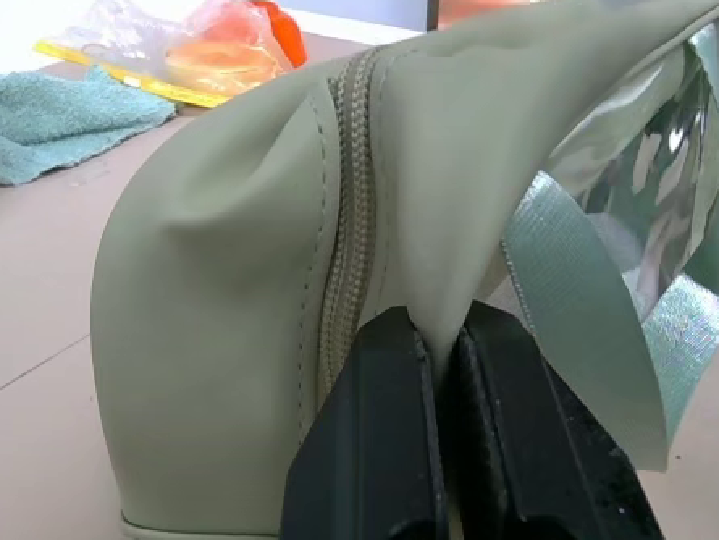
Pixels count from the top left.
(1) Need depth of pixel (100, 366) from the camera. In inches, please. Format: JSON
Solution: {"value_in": 4}
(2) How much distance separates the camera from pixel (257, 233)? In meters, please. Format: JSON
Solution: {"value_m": 0.10}
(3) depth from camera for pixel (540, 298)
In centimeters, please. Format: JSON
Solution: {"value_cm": 11}
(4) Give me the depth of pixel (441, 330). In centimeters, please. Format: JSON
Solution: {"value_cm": 9}
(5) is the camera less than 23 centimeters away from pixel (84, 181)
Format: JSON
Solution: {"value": false}
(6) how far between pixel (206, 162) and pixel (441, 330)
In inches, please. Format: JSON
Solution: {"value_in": 2}
